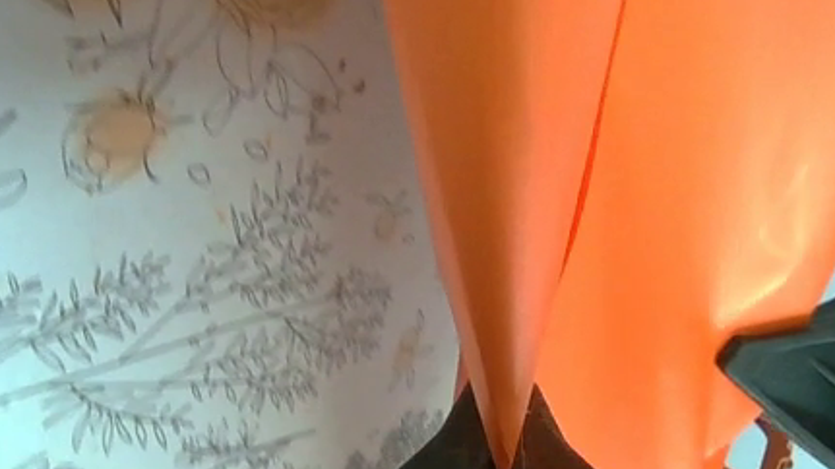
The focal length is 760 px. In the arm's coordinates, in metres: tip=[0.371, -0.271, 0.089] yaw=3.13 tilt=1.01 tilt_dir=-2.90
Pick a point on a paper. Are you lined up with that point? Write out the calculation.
Paper: at (663, 119)
Spot straight below the gripper: (238, 266)
Gap right in the image ~ 0.083 m
Gap up in the image ~ 0.024 m
Image right, in the arm's axes = (cos(yaw), sin(yaw)) = (cos(3.13), sin(3.13)) = (-1.000, 0.012)
Image up, in the arm's axes = (-sin(yaw), cos(yaw)) = (-0.012, -1.000)
Move = gap right * image right + gap up * image up = 0.083 * (-1.000, 0.012) + 0.024 * (-0.012, -1.000) = (-0.083, -0.023) m
New position = tip + move = (0.371, -0.271) + (-0.083, -0.023) = (0.288, -0.294) m
Distance to move = sqrt((-0.083)**2 + (-0.023)**2) = 0.086 m
Lined up (within 0.02 m)? 0.086 >= 0.02, so no
